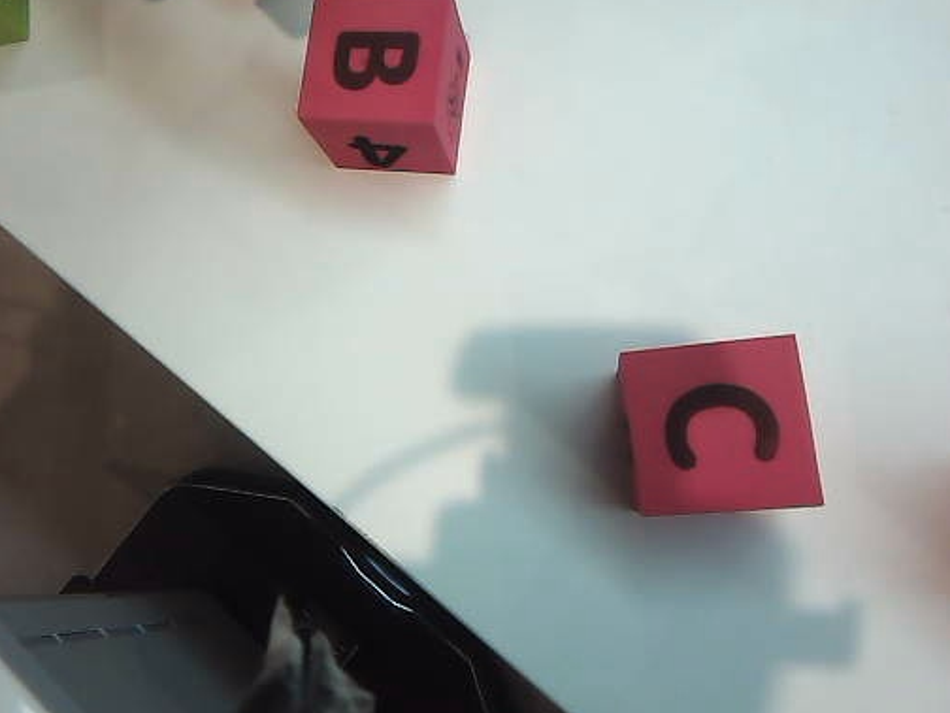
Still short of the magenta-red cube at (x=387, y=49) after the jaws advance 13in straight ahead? Nope
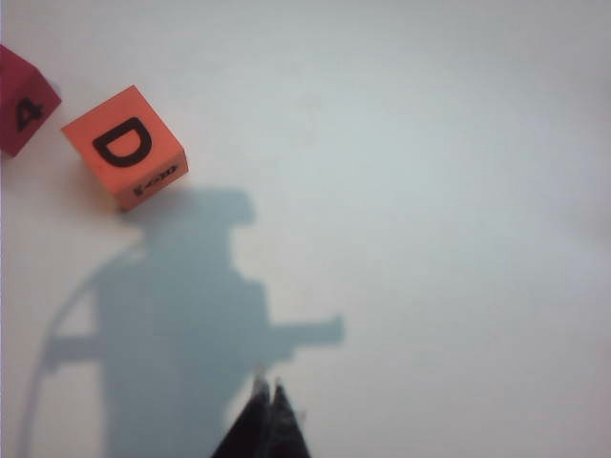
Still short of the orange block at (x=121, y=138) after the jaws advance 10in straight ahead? Nope
